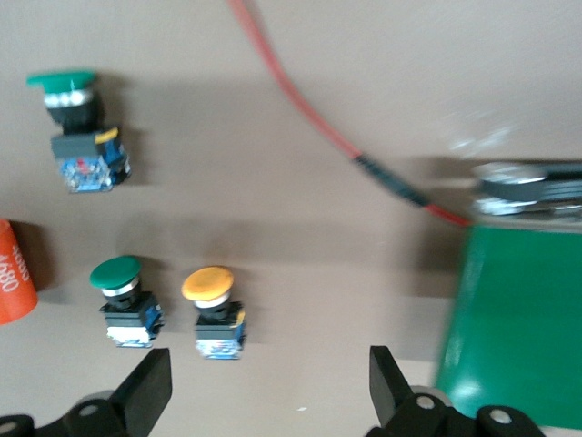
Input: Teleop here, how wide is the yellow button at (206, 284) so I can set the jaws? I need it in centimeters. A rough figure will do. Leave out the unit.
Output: 4
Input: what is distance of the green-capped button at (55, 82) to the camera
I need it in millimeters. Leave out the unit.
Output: 214
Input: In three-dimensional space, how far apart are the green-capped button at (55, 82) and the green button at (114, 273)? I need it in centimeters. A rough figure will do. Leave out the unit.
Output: 14
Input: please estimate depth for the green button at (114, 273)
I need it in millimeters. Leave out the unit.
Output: 282
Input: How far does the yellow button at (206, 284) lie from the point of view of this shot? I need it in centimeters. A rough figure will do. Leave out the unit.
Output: 28
